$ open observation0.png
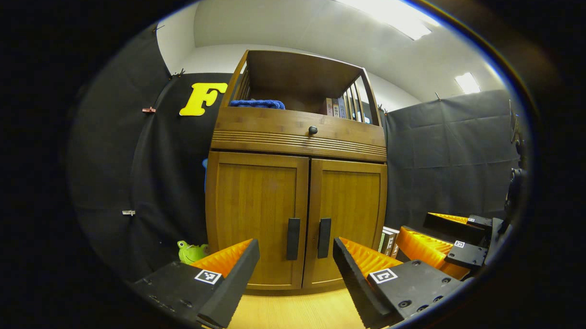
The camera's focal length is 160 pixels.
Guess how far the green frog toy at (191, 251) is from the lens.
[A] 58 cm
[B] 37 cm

[B]

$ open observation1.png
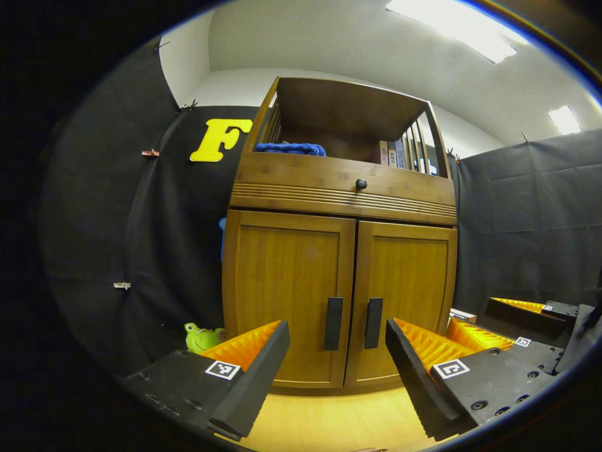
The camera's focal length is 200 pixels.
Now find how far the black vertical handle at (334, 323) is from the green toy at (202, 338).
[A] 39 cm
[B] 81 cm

[A]

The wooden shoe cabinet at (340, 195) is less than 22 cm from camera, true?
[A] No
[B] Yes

[A]

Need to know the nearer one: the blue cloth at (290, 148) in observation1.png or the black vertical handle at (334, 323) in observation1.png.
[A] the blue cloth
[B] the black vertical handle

[B]

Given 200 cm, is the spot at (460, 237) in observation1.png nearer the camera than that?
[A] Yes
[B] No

[A]

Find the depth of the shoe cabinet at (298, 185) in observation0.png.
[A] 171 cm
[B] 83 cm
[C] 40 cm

[C]

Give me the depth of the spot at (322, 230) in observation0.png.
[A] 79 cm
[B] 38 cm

[B]

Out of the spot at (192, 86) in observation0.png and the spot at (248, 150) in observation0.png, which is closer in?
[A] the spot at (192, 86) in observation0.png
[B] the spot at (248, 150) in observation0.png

[B]

